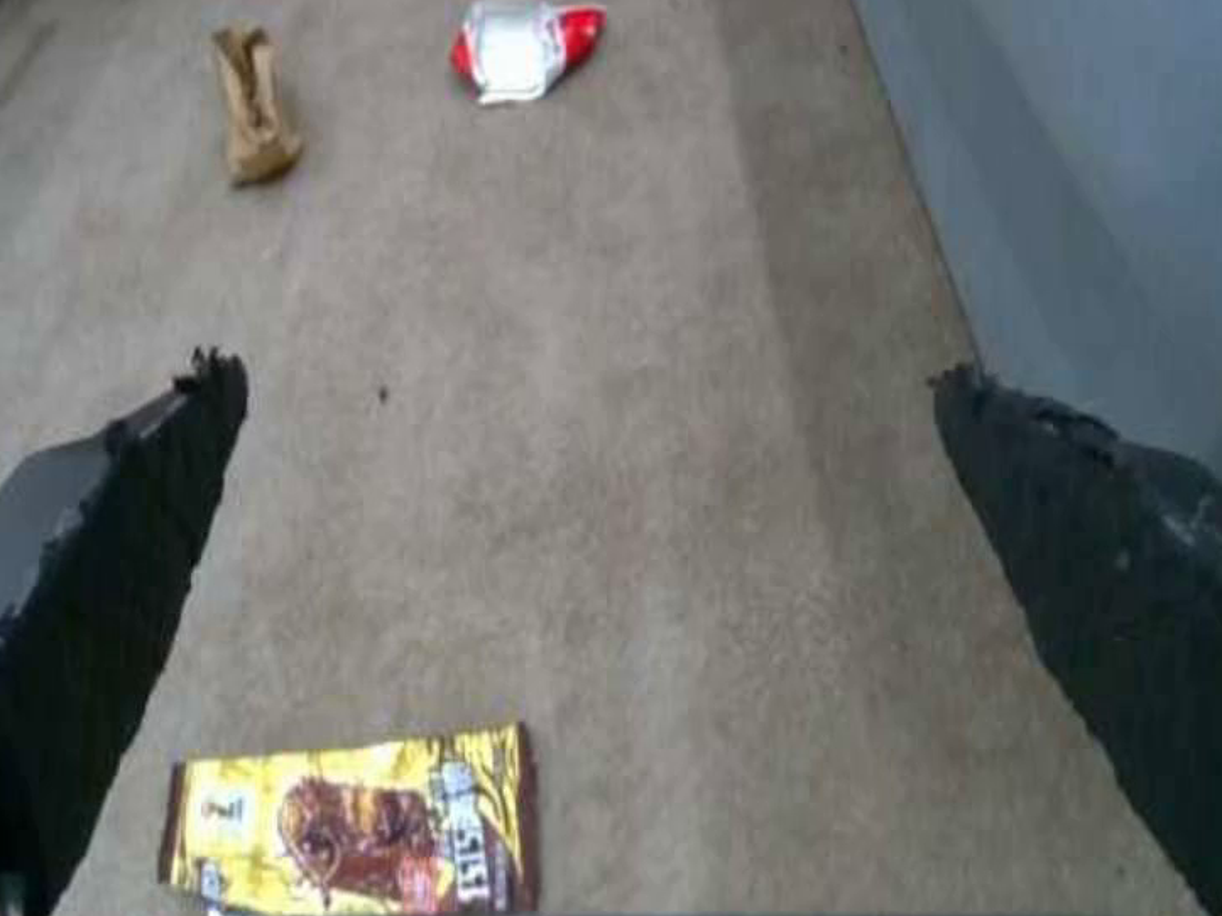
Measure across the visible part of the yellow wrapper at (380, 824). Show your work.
True size ≈ 20.9 cm
Edge pixels: (164, 837), (533, 816)
Size in the image = sqrt((533 - 164)^2 + (837 - 816)^2) = 370 px
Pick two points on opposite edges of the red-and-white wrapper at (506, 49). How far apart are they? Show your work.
True size ≈ 14.8 cm
Edge pixels: (452, 49), (592, 49)
Size in the image = 592 - 452 = 140 px
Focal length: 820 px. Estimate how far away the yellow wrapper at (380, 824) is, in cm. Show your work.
Distance from the camera = focal length * true size / size in the image = 820 * 20.9 / 370 = 46.3 cm
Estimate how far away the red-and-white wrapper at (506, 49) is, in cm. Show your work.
Distance from the camera = focal length * true size / size in the image = 820 * 14.8 / 140 = 86.7 cm
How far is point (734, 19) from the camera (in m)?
0.815
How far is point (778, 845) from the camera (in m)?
0.402
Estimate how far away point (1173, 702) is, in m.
0.083
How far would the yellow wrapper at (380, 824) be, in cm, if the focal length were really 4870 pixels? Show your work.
Distance from the camera = focal length * true size / size in the image = 4870 * 20.9 / 370 = 275.1 cm
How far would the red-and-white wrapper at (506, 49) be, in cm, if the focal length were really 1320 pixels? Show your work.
Distance from the camera = focal length * true size / size in the image = 1320 * 14.8 / 140 = 139.5 cm
